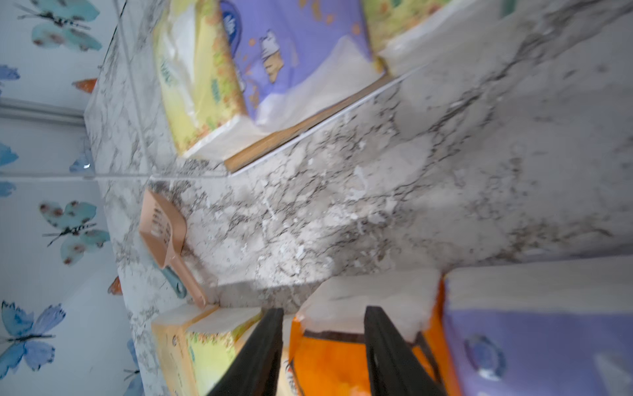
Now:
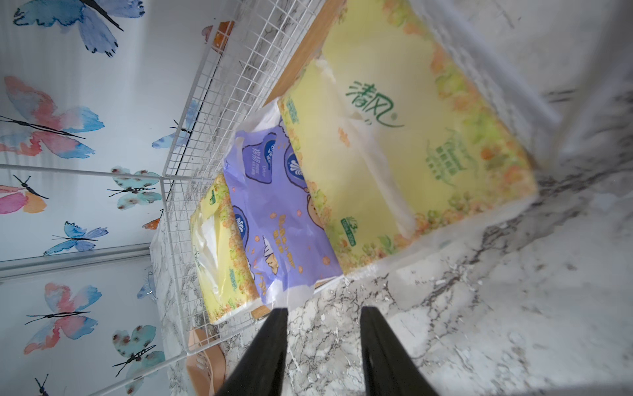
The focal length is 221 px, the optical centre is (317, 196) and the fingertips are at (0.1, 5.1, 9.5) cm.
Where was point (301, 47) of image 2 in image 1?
out of view
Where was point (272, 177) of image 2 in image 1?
out of view
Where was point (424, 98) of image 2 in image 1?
out of view
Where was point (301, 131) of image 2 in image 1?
out of view
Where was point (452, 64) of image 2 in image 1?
out of view
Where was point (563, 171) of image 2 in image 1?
out of view
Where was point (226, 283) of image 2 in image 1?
[205, 97]
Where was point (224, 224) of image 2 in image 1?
[208, 21]
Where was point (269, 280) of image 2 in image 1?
[263, 93]
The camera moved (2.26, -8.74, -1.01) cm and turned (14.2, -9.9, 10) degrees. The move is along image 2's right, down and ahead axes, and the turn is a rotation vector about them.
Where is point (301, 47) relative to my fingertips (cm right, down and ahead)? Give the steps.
Match in image 1: out of view, so can't triangulate
Depth ≈ 20.9 cm
Right of the camera ≈ -1.6 cm
Down from the camera ≈ -13.2 cm
From the fingertips = (right, down, depth) - fingertips = (-1.6, -13.2, 20.9) - (0.1, 5.1, 9.5) = (-1.7, -18.3, 11.4) cm
Between the fingers? no
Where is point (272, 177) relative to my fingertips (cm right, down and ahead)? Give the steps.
Match in image 1: out of view, so can't triangulate
Depth ≈ 15.7 cm
Right of the camera = (x - centre x) · depth / focal length = (272 - 317) · 15.7 / 221 = -3.2 cm
Down from the camera = (y - centre y) · depth / focal length = (177 - 196) · 15.7 / 221 = -1.3 cm
From the fingertips = (right, down, depth) - fingertips = (-3.2, -1.3, 15.7) - (0.1, 5.1, 9.5) = (-3.3, -6.4, 6.2) cm
Between the fingers? no
